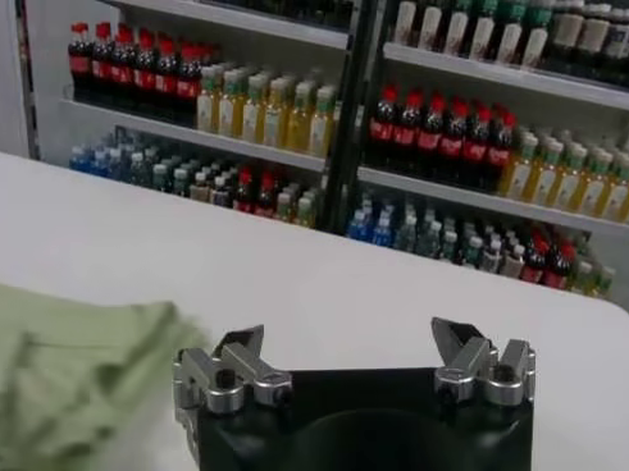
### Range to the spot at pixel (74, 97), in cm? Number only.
142.3

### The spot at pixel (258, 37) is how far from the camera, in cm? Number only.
151.9

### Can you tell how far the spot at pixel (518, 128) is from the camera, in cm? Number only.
127.1

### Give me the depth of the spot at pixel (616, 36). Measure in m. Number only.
1.082

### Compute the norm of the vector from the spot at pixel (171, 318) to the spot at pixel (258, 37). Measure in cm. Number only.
136.4

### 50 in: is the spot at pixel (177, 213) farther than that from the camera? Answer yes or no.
No

